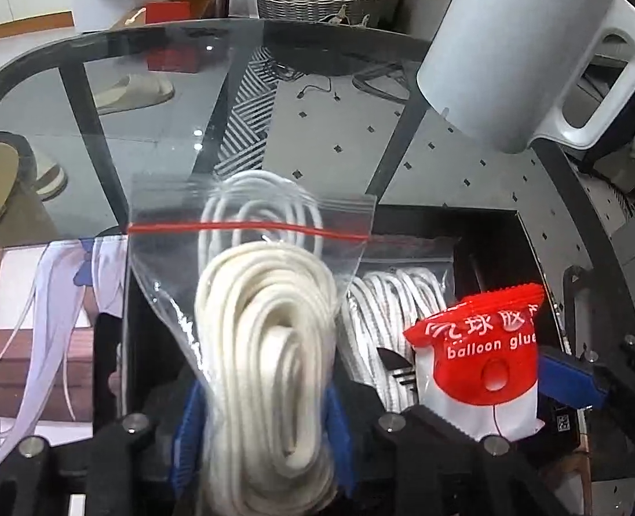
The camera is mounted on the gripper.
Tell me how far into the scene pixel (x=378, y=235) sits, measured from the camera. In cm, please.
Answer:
~15.5 cm
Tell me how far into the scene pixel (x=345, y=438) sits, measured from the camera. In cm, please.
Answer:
~7.6 cm
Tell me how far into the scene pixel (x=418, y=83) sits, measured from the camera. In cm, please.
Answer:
~33.8 cm
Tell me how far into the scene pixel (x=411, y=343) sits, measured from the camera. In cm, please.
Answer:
~12.7 cm
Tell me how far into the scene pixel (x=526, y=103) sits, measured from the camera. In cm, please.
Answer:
~26.6 cm
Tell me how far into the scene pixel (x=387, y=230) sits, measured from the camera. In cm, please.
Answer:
~15.4 cm
